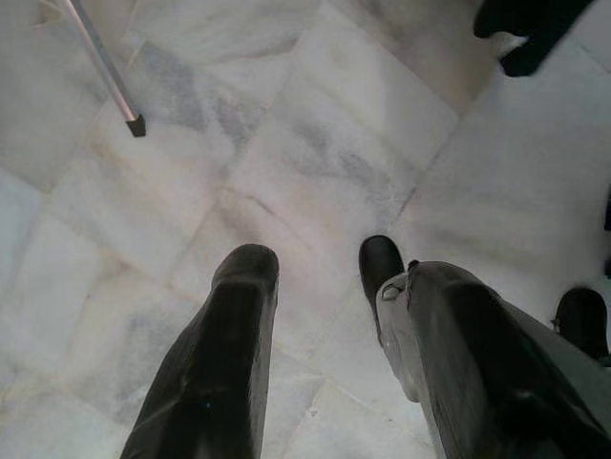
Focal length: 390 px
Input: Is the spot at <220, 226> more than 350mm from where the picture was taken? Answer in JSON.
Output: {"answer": true}
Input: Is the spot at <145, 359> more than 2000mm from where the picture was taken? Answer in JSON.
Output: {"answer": false}
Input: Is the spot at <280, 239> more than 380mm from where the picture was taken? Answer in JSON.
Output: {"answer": true}
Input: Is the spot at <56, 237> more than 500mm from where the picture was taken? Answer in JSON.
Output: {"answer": true}
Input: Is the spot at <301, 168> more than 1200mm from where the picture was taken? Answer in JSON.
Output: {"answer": false}
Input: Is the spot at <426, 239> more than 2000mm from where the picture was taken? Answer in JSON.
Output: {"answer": false}
